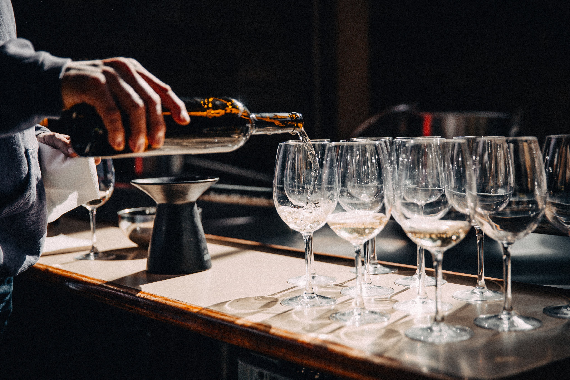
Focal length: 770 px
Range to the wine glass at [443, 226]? Its depth is about 78.0 cm.
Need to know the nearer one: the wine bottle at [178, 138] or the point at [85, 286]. It looks like the wine bottle at [178, 138] is nearer.
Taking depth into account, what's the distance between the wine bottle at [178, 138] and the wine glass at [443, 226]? Best guess: 30.0 cm.
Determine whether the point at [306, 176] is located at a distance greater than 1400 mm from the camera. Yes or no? no
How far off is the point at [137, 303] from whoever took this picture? It's roughly 90.6 cm from the lens.
